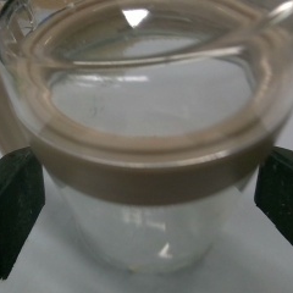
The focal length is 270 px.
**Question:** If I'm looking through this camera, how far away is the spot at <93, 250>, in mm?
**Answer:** It's 123 millimetres away.

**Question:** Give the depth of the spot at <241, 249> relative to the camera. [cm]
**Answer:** It's roughly 12.4 centimetres from the lens.

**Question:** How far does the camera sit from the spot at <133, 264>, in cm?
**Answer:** It's roughly 12.2 centimetres from the lens.

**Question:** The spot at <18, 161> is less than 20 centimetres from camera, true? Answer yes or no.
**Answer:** Yes

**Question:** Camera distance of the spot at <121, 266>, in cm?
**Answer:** Somewhere near 12.2 centimetres.

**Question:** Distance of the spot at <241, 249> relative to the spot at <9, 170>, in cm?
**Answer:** My estimate is 10.5 centimetres.

